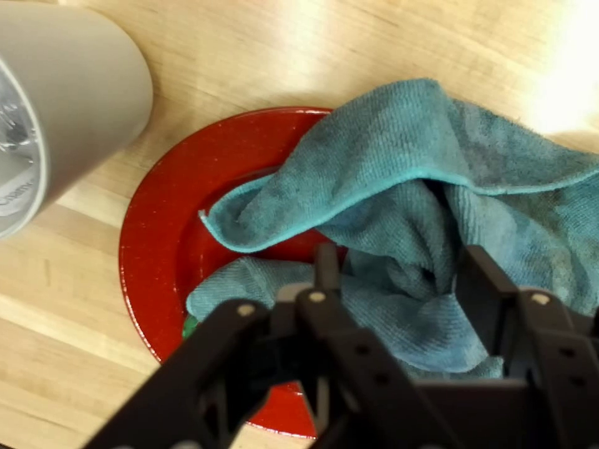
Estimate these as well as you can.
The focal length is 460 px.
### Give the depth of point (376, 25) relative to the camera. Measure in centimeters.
Somewhere near 24.7 centimeters.

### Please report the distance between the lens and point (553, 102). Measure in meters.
Close to 0.249 meters.

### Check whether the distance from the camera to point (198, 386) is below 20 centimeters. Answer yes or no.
Yes

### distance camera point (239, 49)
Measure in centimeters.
I'd say 26.5 centimeters.

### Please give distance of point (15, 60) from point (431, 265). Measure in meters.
They're about 0.188 meters apart.

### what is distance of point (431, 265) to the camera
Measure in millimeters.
Approximately 213 millimeters.

